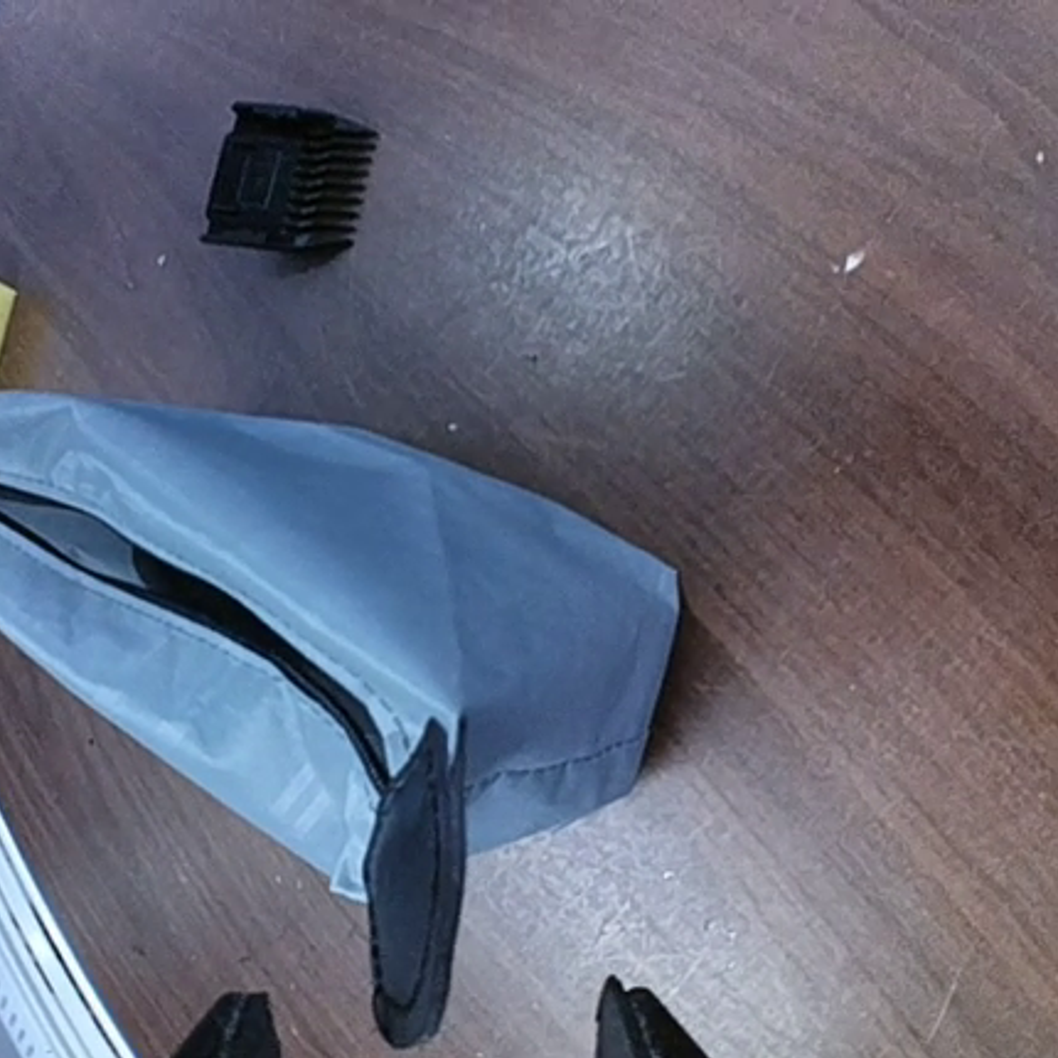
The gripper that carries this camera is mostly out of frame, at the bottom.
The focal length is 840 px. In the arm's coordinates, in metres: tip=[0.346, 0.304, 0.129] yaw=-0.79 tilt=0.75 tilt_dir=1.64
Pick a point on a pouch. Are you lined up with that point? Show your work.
Pouch: pixel (338, 579)
Spot straight below the gripper: (444, 1025)
Error right in the picture ≈ -0.029 m
Error up in the picture ≈ 0.057 m
Picture right, in the arm's axes = (cos(yaw), sin(yaw)) = (cos(-0.79), sin(-0.79)) = (0.704, -0.710)
Picture up, in the arm's axes = (-sin(yaw), cos(yaw)) = (0.710, 0.704)
Move = error right * picture right + error up * picture up = -0.029 * (0.704, -0.710) + 0.057 * (0.710, 0.704) = (0.020, 0.061) m
New position = tip + move = (0.346, 0.304) + (0.020, 0.061) = (0.366, 0.365) m
Length of the move = sqrt(0.020^2 + 0.061^2) = 0.064 m
Lined up (within 0.02 m)? 0.064 >= 0.02, so no
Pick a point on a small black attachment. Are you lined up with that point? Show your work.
Small black attachment: pixel (291, 185)
Spot straight below the gripper: (444, 1025)
Error right in the picture ≈ -0.120 m
Error up in the picture ≈ 0.192 m
Picture right, in the arm's axes = (cos(yaw), sin(yaw)) = (cos(-0.79), sin(-0.79)) = (0.704, -0.710)
Picture up, in the arm's axes = (-sin(yaw), cos(yaw)) = (0.710, 0.704)
Move = error right * picture right + error up * picture up = -0.120 * (0.704, -0.710) + 0.192 * (0.710, 0.704) = (0.052, 0.220) m
New position = tip + move = (0.346, 0.304) + (0.052, 0.220) = (0.398, 0.524) m
Length of the move = sqrt(0.052^2 + 0.220^2) = 0.226 m
Lined up (within 0.02 m)? 0.226 >= 0.02, so no
